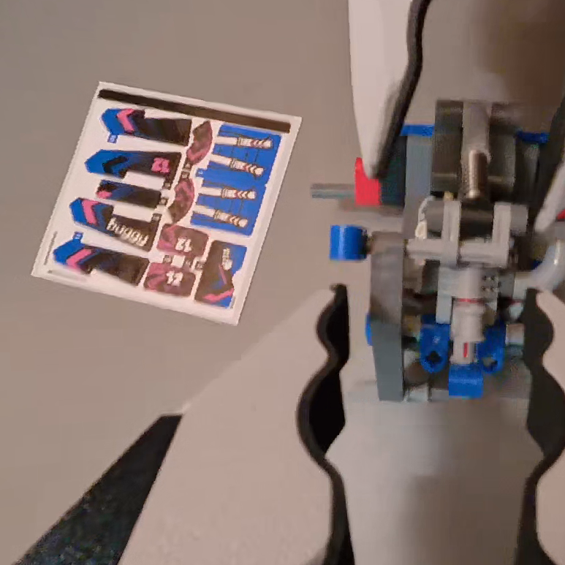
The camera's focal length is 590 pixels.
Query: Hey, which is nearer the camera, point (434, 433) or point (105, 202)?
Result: point (434, 433)
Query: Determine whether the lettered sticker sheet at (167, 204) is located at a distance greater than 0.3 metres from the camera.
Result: No.
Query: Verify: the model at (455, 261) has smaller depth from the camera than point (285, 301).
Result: Yes.
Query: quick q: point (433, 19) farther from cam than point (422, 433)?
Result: Yes.
